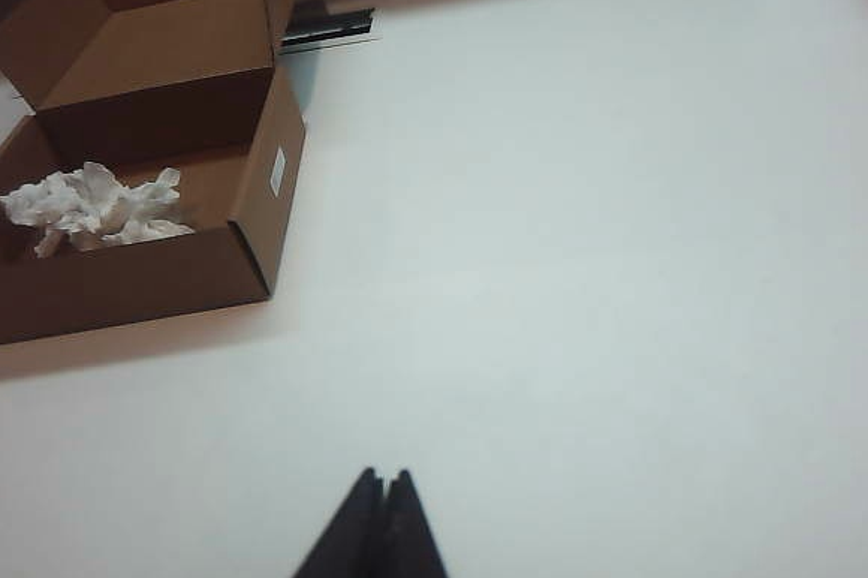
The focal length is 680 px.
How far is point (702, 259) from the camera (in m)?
0.373
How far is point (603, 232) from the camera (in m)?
0.402
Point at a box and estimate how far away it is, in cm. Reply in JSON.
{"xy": [138, 51], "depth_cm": 57.0}
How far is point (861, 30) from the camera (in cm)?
51.1
